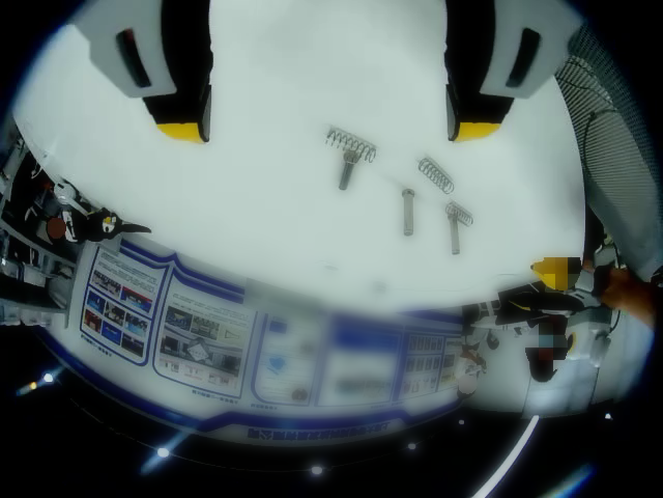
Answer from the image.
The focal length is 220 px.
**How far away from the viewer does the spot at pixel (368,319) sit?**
Somewhere near 104.1 in.

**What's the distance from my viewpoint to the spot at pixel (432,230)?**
Looks like 12.8 in.

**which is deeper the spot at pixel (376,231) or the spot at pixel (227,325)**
The spot at pixel (227,325).

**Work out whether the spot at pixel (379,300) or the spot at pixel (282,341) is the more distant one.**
That would be the spot at pixel (282,341).

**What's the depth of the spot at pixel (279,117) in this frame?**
It's about 7.3 in away.

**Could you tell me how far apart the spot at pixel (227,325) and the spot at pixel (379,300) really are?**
I'd say 64.1 in.

